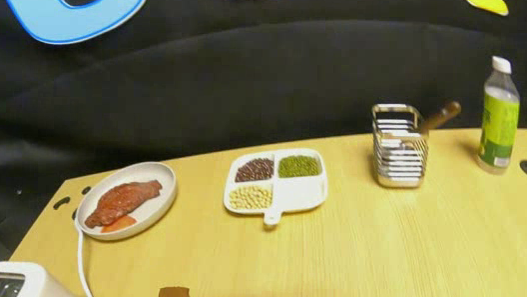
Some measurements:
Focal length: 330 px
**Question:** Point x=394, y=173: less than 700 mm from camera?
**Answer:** Yes

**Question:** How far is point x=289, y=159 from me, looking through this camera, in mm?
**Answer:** Somewhere near 550 mm.

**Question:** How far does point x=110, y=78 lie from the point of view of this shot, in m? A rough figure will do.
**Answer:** The depth is 0.60 m.

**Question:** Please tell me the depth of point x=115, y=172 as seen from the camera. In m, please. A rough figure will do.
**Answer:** Approximately 0.59 m.

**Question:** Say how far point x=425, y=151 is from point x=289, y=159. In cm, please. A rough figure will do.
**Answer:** 23 cm

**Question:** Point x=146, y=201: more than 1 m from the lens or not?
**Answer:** No

